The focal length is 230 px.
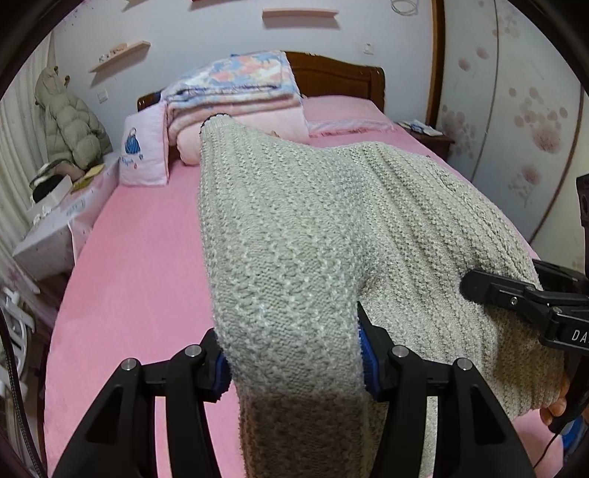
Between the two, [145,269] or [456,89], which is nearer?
[145,269]

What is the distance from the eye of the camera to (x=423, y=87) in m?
1.45

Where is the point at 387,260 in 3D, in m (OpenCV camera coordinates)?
(0.057, 0.013, 0.133)

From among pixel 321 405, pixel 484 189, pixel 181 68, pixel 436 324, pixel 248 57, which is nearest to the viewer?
pixel 321 405

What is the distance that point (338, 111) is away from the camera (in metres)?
1.23

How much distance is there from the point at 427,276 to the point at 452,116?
2.10 metres

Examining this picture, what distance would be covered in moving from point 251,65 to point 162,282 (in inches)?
38.52

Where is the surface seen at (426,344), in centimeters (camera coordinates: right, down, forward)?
(7.7, 6.1, 10.8)

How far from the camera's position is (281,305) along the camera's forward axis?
0.244 feet

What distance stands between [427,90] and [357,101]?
868 mm

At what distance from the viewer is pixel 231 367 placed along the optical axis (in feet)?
0.23

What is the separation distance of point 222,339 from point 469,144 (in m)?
2.04

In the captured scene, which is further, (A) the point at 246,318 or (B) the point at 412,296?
(B) the point at 412,296

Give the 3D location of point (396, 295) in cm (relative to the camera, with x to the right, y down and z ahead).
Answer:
(6.0, 3.3, 12.3)

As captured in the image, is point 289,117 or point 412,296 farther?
point 289,117

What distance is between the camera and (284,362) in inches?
2.59

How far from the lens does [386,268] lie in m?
0.13

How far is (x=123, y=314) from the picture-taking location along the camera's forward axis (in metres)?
0.42

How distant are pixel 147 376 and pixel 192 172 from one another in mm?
1021

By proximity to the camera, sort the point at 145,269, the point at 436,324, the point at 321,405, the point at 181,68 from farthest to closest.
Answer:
the point at 181,68
the point at 145,269
the point at 436,324
the point at 321,405

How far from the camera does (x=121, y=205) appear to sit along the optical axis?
2.612 ft

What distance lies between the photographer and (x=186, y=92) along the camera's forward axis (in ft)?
2.49

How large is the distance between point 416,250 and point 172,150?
1.16m
